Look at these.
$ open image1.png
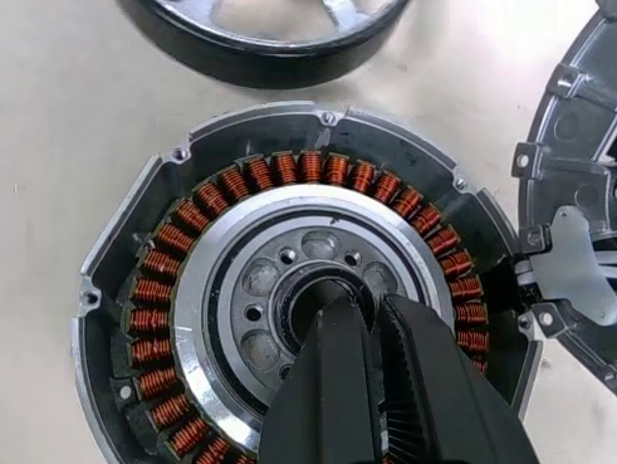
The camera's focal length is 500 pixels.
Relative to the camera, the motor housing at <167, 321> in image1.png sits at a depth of 10 centimeters.
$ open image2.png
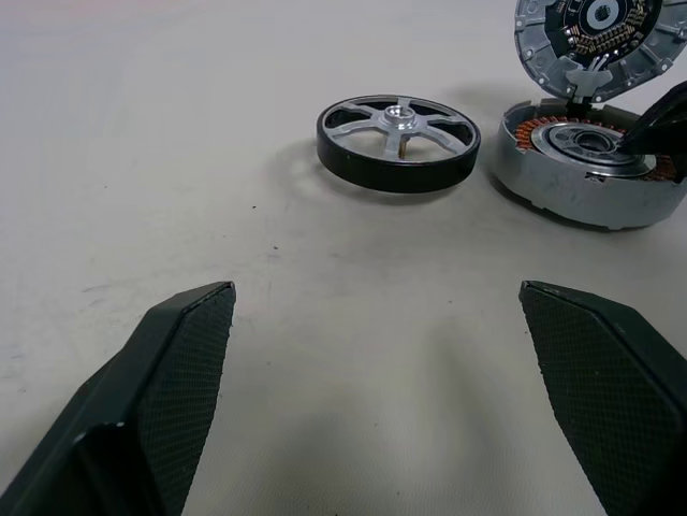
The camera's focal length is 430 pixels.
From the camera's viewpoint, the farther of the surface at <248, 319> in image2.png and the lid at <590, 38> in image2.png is the lid at <590, 38> in image2.png.
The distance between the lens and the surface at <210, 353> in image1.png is 10 centimeters.
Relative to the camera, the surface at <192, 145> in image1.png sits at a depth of 11 centimeters.
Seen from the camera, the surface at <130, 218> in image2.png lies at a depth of 17 centimeters.
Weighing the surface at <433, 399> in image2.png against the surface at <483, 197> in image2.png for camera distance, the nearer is the surface at <433, 399> in image2.png.
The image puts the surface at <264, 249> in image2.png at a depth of 16 centimeters.
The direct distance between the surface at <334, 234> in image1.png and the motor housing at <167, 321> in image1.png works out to 4 centimeters.
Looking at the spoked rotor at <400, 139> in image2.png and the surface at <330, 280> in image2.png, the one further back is the spoked rotor at <400, 139> in image2.png.
